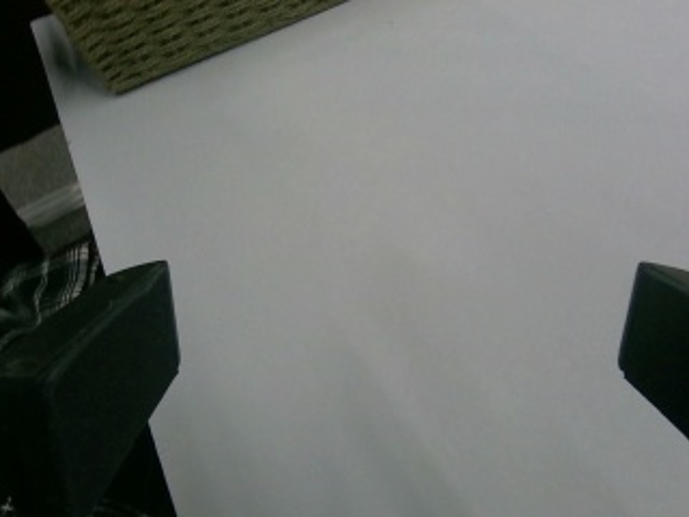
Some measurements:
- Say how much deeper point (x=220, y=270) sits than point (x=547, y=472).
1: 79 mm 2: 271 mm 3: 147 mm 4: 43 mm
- 1: 79 mm
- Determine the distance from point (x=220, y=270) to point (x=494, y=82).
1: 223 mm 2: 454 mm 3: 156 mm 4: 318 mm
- 1: 223 mm
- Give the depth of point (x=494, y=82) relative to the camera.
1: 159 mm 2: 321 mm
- 2: 321 mm
